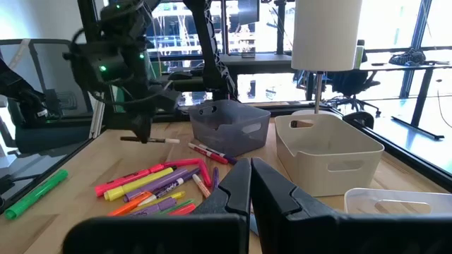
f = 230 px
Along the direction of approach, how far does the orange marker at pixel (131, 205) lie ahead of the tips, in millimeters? roughly 191 millimeters
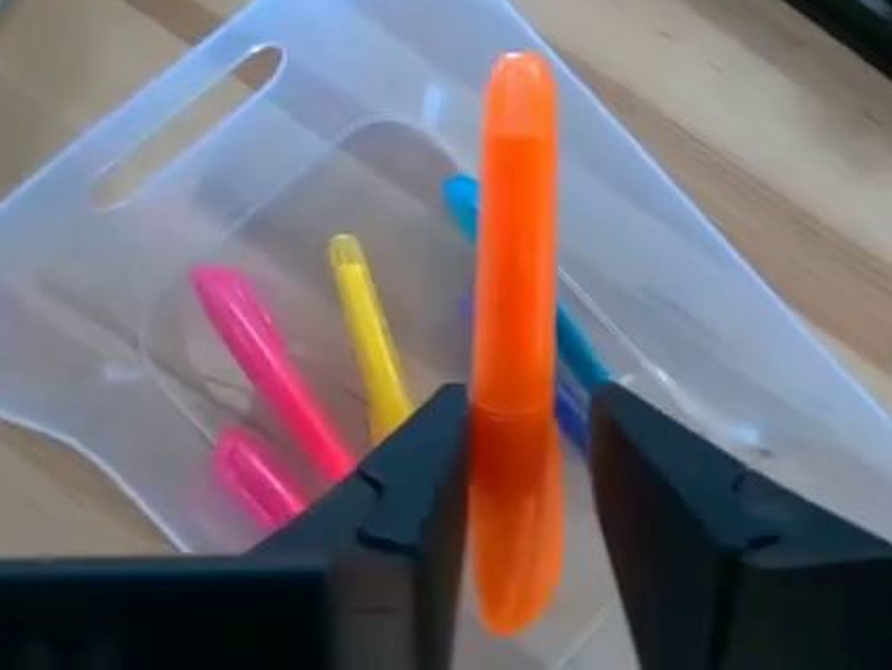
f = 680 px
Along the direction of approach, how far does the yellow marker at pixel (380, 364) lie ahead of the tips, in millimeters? roughly 92 millimeters
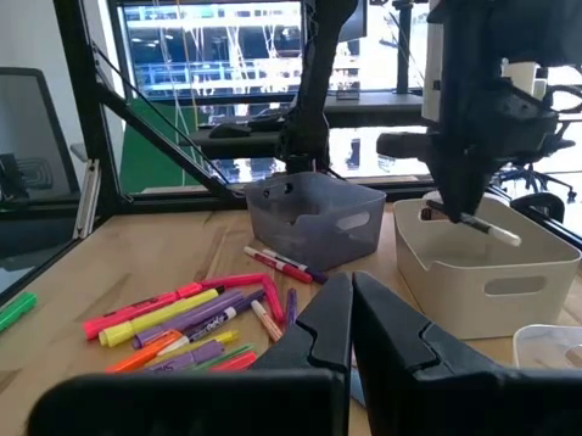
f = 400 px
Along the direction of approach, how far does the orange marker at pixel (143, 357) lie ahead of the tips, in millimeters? roughly 188 millimeters
